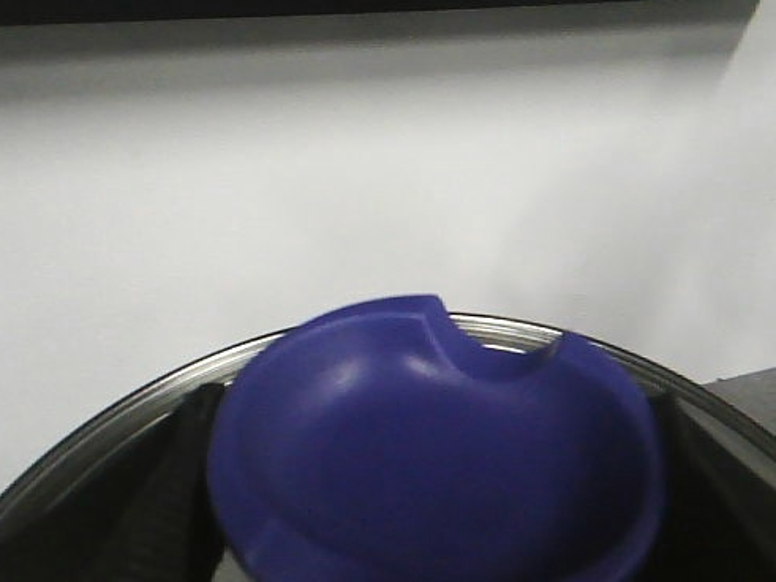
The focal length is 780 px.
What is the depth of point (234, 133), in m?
0.398
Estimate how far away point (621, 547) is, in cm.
9.1
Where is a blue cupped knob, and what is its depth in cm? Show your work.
Location: (419, 478)
Edge pixels: (209, 464), (659, 464)
Size in the image = 659 − 209 = 450 px
Actual size ≈ 5.7 cm
Depth = focal length × actual size / size in the image = 780 × 5.7 / 450 = 9.9 cm
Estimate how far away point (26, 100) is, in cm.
35.8
